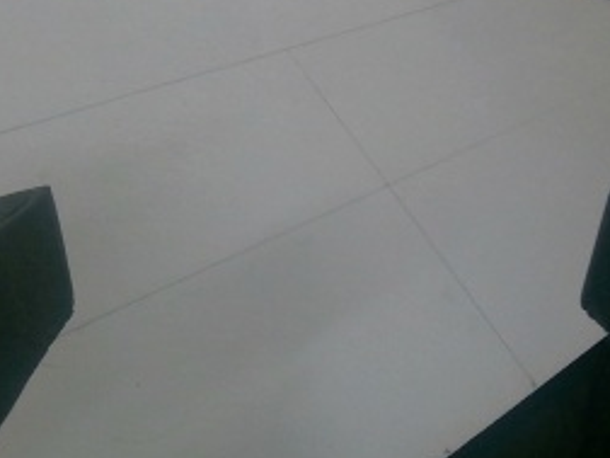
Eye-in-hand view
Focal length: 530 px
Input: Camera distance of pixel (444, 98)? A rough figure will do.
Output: 29 cm
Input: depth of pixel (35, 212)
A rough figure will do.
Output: 8 cm
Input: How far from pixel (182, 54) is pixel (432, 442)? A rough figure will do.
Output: 21 cm
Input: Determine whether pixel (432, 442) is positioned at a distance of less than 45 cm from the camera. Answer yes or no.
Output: Yes
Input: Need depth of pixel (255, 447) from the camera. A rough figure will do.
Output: 18 cm
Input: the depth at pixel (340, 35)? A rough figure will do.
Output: 29 cm
